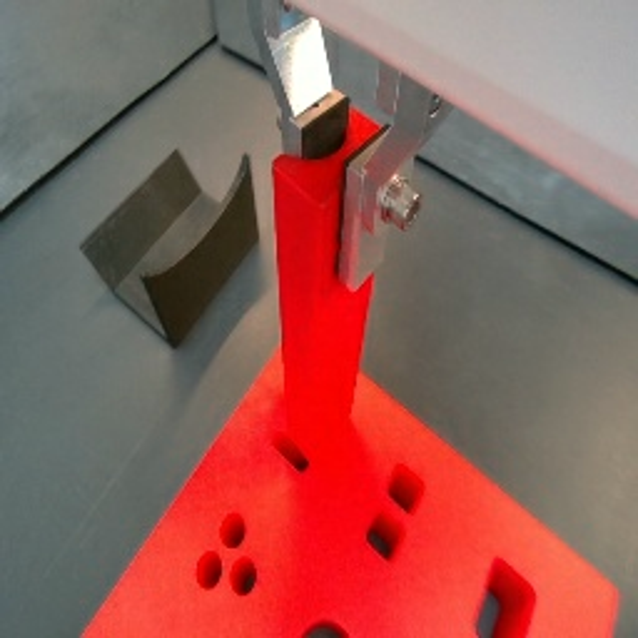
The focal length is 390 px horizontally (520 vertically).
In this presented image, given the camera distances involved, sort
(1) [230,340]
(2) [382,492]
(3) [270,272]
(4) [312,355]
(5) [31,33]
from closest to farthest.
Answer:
(4) [312,355], (2) [382,492], (1) [230,340], (3) [270,272], (5) [31,33]

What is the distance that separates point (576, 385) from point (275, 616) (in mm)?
279

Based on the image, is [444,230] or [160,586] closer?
[160,586]

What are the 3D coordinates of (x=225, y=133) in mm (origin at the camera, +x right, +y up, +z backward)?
(-101, 166, -457)

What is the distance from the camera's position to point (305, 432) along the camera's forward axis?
0.223m

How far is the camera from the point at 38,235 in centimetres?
39.2

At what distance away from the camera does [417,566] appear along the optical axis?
0.220 m

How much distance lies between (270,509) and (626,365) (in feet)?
1.034

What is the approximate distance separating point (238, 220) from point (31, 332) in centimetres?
19.9

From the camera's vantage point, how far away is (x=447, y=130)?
0.418m

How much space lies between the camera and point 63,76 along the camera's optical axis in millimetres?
426

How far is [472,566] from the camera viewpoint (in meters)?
0.220

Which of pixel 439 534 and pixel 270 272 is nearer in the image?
pixel 439 534

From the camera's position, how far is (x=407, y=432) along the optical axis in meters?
0.254

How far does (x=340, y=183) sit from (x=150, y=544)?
0.195 meters

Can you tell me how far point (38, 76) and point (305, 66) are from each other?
437 mm

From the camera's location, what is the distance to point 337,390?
20.8 centimetres

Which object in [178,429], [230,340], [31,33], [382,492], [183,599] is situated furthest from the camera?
[31,33]

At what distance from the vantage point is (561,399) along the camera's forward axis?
1.042 ft

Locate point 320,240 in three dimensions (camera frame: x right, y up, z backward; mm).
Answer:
(3, 20, -127)

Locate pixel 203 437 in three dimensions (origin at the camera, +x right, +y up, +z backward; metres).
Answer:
(-0.084, -0.068, -0.304)

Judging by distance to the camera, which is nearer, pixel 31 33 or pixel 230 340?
pixel 230 340

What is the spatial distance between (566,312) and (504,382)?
0.089m
